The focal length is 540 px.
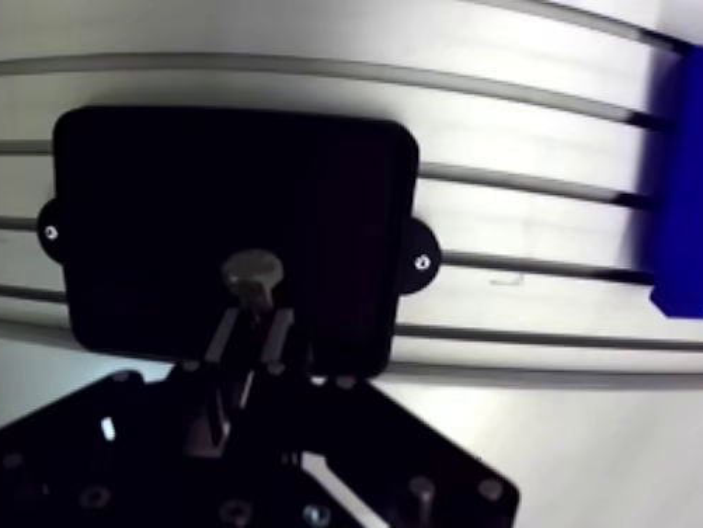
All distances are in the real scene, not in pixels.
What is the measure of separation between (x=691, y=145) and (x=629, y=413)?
7.84 inches

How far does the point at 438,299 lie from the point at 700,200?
0.553 feet

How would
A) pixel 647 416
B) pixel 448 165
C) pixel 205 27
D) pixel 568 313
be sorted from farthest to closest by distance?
1. pixel 647 416
2. pixel 568 313
3. pixel 448 165
4. pixel 205 27

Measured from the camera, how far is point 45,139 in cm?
28.0

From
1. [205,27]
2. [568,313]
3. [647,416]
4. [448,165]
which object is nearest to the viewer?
[205,27]

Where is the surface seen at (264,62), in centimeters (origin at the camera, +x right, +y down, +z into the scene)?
(-4.6, -10.7, 27.0)

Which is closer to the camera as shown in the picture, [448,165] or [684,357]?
[448,165]

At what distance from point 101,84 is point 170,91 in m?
0.04

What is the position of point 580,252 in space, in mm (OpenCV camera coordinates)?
(140, -8, 309)

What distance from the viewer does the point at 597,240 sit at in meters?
0.31

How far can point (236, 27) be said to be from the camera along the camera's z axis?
10.09 inches

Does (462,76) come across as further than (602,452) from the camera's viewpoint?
No

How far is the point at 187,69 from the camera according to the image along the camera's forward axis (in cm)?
26.7

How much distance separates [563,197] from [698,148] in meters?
0.09

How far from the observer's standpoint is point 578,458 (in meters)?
0.36

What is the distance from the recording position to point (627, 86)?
268 millimetres

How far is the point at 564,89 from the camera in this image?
0.886 ft

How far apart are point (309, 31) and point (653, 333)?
0.30 meters

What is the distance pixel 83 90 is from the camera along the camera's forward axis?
26.7cm

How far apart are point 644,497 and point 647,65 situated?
1.161 feet

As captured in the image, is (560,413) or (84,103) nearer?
(84,103)

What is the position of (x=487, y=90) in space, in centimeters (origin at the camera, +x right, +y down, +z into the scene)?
(7.4, -9.5, 27.7)

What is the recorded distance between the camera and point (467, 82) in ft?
0.90
